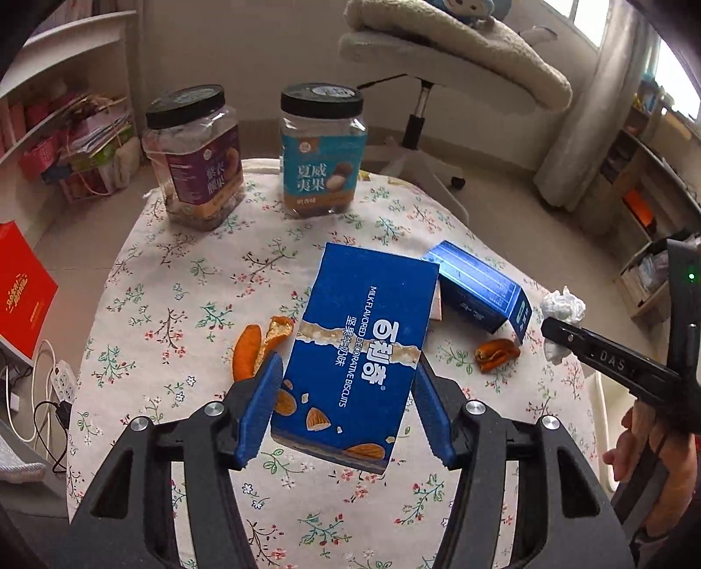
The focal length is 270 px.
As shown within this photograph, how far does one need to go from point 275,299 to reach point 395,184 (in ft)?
0.931

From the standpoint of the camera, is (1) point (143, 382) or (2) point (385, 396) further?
(1) point (143, 382)

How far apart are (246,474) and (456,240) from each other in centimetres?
38.9

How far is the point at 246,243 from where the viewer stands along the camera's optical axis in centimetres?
29.5

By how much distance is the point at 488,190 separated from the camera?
3.453ft

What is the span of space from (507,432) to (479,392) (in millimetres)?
196

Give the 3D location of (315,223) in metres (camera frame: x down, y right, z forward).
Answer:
(-0.083, -0.037, 0.328)

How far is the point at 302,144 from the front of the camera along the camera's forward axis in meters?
0.250

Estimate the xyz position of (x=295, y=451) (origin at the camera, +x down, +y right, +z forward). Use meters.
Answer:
(0.128, -0.039, 0.183)

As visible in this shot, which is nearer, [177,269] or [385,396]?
[385,396]

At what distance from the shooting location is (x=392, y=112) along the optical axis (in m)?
1.004

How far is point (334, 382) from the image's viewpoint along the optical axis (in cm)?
10.6

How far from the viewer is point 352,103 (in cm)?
23.3

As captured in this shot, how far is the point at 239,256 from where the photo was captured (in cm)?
28.5

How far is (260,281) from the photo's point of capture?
0.272 metres

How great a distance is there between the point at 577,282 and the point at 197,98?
1273mm

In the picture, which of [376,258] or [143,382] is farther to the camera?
[143,382]
